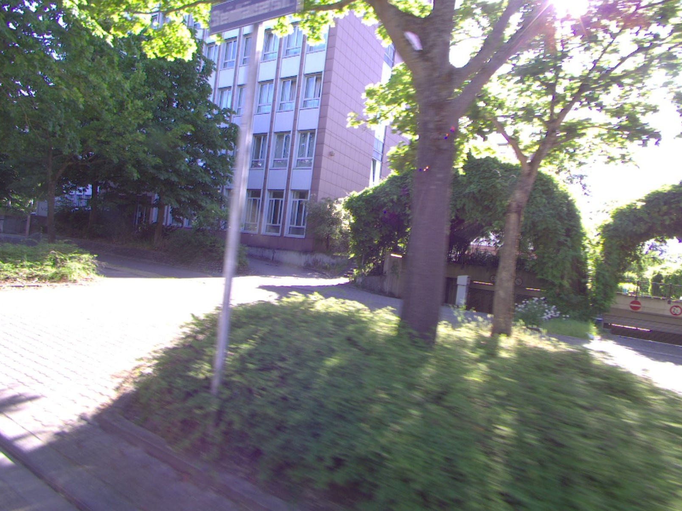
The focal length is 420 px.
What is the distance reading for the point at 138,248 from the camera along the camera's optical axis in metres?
20.4

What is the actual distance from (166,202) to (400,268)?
38.2ft

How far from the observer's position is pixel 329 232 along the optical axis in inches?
902

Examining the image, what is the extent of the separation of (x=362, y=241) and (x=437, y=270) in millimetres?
15252

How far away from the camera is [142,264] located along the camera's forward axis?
17888 mm

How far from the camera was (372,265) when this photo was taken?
20.8 m

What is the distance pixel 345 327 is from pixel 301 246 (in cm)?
2102

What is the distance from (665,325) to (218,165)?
2870 centimetres

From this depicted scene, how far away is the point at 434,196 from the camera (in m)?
3.88

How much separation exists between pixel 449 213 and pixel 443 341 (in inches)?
53.2

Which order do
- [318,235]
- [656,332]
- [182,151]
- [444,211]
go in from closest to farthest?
[444,211] < [182,151] < [318,235] < [656,332]

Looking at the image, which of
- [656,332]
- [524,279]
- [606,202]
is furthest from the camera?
[656,332]

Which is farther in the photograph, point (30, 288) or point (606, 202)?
point (606, 202)

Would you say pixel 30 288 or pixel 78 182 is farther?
pixel 78 182

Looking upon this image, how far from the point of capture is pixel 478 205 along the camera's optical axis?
15925 millimetres

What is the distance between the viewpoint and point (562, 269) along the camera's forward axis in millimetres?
14520

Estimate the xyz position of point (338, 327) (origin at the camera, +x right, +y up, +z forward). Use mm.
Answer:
(-30, -729, 4394)

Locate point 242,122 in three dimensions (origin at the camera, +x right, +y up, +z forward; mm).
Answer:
(-650, 846, 2797)

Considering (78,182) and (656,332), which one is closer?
(78,182)

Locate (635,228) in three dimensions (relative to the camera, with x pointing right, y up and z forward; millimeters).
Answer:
(9472, 851, 13541)

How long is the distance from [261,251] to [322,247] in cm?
386

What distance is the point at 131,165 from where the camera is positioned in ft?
55.7

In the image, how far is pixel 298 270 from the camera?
74.3 feet
